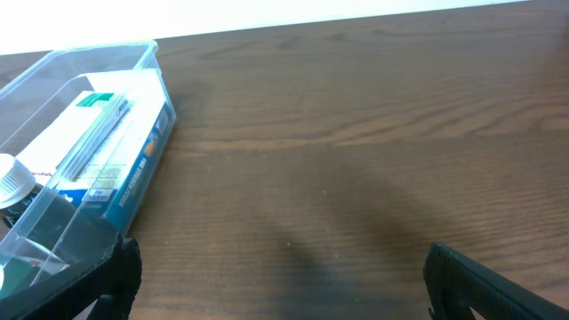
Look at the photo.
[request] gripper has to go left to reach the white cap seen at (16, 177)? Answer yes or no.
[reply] Yes
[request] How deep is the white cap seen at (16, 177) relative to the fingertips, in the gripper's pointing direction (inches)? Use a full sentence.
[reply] The fingertips would draw even with the white cap seen at (16, 177) after a forward move of 3.1 inches.
